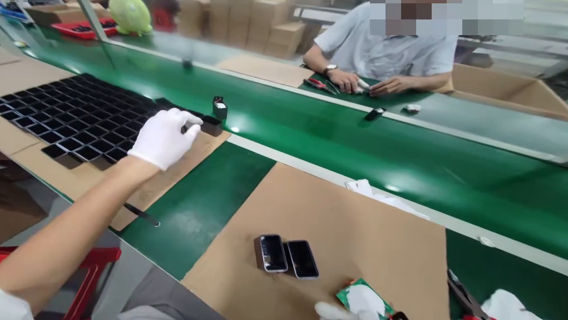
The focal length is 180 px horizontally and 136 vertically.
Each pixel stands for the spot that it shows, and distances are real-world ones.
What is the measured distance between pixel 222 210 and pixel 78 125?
1.401 ft

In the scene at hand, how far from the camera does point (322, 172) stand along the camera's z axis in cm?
47.9

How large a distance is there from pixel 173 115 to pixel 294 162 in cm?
31.0

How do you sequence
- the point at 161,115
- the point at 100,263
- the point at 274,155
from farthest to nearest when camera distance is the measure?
the point at 100,263
the point at 274,155
the point at 161,115

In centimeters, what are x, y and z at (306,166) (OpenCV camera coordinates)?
(4.8, 2.1, 47.6)

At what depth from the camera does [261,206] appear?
37.0 cm

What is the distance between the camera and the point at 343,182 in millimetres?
478

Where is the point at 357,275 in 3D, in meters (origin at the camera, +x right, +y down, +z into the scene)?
(0.107, 0.239, 0.349)

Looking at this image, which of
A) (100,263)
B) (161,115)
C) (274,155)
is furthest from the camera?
(100,263)

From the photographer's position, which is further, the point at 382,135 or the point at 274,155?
the point at 382,135

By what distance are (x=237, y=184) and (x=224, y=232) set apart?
12.1 cm

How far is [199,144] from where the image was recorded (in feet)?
1.40

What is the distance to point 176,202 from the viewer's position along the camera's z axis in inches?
12.76

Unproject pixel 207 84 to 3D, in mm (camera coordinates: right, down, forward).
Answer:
(-316, -433, 723)

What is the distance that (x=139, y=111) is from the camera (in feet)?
1.32

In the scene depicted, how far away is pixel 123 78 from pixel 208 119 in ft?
3.53

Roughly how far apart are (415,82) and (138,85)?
1.33 metres

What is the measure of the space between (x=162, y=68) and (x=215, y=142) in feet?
2.47

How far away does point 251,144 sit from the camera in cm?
48.7

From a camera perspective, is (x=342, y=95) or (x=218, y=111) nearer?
(x=218, y=111)

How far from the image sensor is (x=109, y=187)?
7.80 inches

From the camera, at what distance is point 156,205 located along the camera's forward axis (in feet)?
1.01
